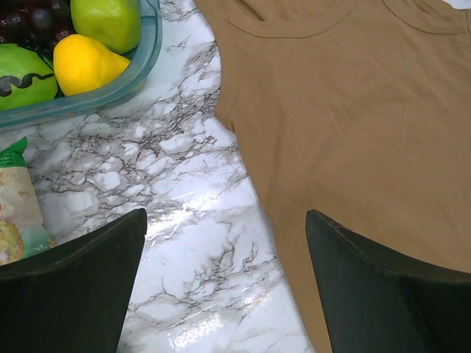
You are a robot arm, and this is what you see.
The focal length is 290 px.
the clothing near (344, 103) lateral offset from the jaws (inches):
right 5.5
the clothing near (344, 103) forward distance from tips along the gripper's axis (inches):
8.7
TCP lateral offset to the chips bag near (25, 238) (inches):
left 7.7
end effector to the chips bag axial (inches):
2.0
